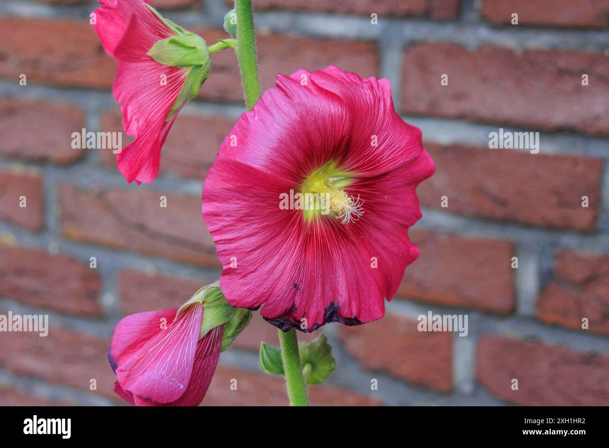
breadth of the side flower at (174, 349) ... 4.1 centimetres
